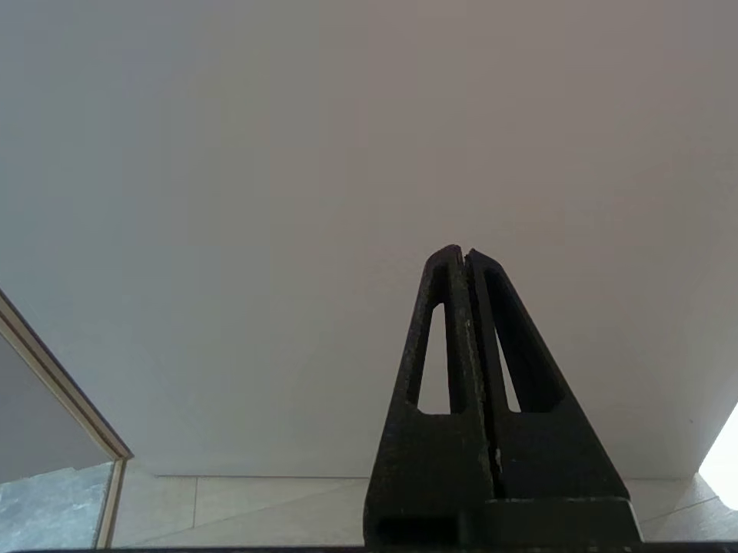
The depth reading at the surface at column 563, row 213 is 47 centimetres.
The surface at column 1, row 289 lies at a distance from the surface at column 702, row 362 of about 86 centimetres.
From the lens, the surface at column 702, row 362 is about 58 centimetres away.
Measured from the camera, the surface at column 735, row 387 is 60 centimetres away.
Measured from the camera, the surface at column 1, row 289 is 64 centimetres away.
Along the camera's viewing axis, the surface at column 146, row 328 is 66 centimetres out.
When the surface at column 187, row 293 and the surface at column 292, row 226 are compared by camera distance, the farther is the surface at column 187, row 293.
